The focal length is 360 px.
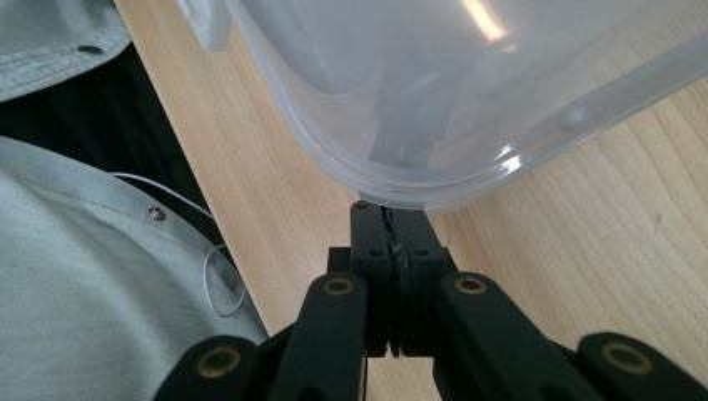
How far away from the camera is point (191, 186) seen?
0.247 metres

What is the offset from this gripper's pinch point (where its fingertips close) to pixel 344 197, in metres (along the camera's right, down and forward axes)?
(-0.014, -0.010, 0.102)

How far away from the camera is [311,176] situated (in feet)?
0.717

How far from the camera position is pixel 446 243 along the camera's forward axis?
0.660 ft

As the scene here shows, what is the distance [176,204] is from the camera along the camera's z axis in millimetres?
246

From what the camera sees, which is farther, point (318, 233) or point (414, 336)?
point (318, 233)

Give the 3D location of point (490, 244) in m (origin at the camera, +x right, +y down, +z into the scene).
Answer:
(0.075, 0.024, 0.197)

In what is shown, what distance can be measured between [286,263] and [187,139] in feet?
0.344

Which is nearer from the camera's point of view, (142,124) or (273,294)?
(273,294)

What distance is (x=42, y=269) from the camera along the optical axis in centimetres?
19.0

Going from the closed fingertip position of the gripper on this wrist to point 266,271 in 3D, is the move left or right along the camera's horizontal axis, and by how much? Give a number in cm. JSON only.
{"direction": "left", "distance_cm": 6.1}

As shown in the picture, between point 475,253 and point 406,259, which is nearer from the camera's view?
point 406,259

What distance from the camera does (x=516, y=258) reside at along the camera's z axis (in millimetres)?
194

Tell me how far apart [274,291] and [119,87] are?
0.189 metres

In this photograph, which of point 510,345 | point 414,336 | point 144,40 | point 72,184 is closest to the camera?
point 510,345

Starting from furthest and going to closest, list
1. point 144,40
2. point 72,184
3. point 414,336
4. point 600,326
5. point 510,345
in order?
1. point 144,40
2. point 72,184
3. point 600,326
4. point 414,336
5. point 510,345

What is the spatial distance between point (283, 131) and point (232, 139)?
3.4 cm

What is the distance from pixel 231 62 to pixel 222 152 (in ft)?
0.196

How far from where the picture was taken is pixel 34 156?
0.673 feet

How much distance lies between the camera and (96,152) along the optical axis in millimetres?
227

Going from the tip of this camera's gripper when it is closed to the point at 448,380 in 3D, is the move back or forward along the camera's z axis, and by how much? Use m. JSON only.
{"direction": "back", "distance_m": 0.042}

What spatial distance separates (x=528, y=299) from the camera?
0.628 feet

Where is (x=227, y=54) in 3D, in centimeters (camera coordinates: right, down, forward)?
(-8.2, -9.7, 23.6)

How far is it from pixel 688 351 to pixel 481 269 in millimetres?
103

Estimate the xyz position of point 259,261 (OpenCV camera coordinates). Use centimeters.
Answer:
(-5.7, 3.6, 22.1)

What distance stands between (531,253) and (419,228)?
0.419ft

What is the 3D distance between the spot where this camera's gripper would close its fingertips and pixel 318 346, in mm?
60
